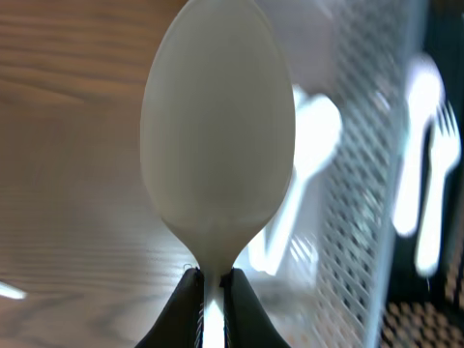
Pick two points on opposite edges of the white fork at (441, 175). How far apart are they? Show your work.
True size ≈ 16.5 cm
Edge pixels: (428, 276), (451, 107)
Size in pixels = √((451 - 428)² + (276 - 107)²) = 171 px
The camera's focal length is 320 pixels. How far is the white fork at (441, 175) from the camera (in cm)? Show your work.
Depth = focal length × true size / size in pixels = 320 × 16.5 / 171 = 30.9 cm
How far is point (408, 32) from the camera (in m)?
0.191
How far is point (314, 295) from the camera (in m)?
0.314
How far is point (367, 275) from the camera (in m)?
0.229
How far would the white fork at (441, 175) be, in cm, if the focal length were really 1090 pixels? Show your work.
Depth = focal length × true size / size in pixels = 1090 × 16.5 / 171 = 105.2 cm
